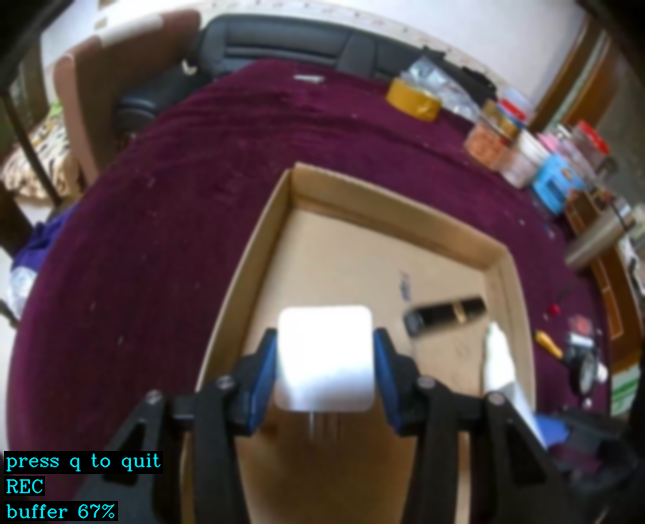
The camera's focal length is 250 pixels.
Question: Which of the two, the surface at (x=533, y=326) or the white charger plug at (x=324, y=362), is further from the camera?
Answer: The surface at (x=533, y=326)

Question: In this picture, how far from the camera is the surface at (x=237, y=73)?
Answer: 0.312 m

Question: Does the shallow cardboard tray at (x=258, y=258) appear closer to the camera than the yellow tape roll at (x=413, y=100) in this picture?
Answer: Yes

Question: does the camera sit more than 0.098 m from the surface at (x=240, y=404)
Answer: No

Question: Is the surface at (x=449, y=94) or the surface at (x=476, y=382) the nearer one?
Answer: The surface at (x=476, y=382)

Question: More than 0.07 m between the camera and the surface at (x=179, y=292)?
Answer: Yes

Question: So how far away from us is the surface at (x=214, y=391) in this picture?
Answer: 0.069 m

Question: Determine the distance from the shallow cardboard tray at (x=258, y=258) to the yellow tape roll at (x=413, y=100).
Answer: 0.422 m

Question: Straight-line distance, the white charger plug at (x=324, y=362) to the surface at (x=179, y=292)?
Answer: 0.097 m

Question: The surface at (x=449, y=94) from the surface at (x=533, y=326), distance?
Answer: 1.208 m

